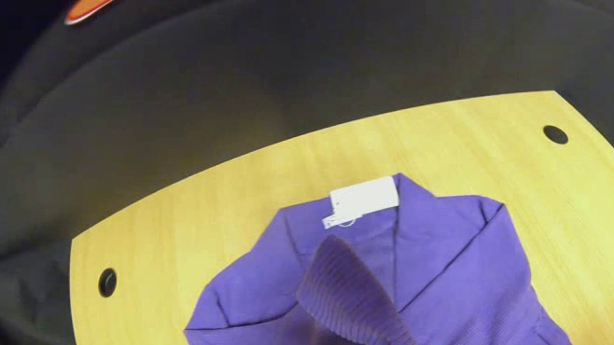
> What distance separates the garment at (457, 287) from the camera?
29.6 cm
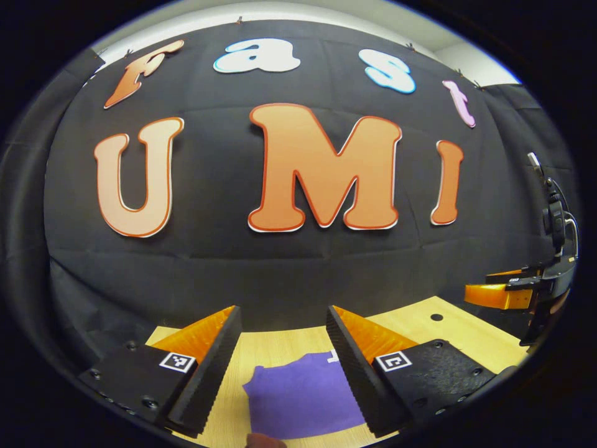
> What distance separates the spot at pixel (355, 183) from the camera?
45.0 cm
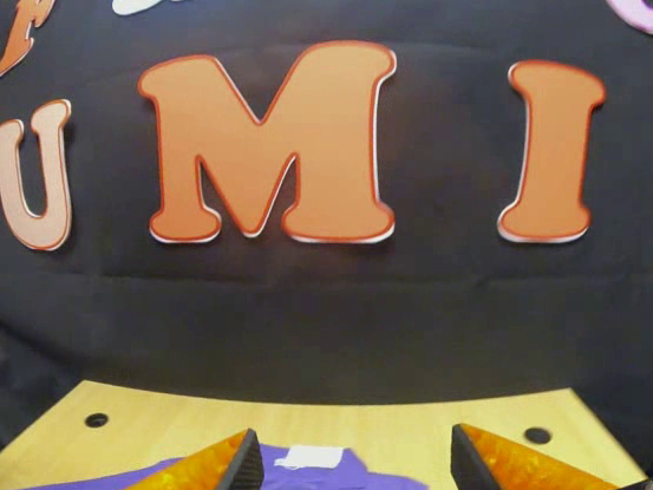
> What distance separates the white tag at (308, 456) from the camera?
52.1 cm
